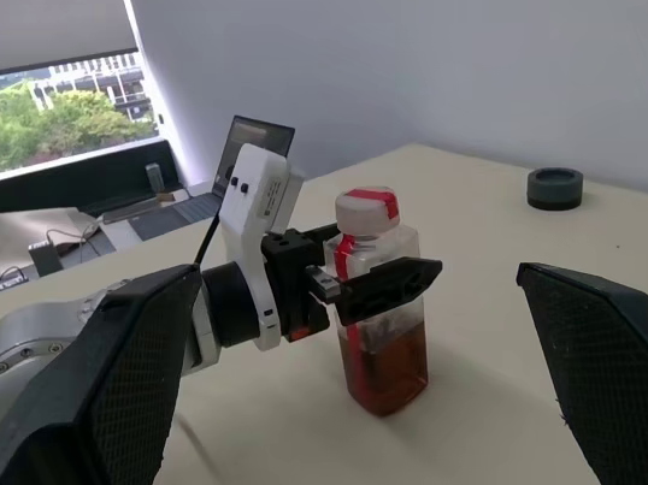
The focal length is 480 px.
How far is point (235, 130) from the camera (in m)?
1.260
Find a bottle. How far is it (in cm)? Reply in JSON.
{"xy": [383, 348], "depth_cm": 30.7}
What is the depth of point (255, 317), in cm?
27.6
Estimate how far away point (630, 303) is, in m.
0.073
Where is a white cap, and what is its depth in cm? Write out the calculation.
Position in the image: (367, 210)
Endpoints: (336, 211), (398, 211)
Size in pixels = 398 - 336 = 62 px
Real size ≈ 3.7 cm
Depth = focal length × real size / size in pixels = 480 × 3.7 / 62 = 28.6 cm
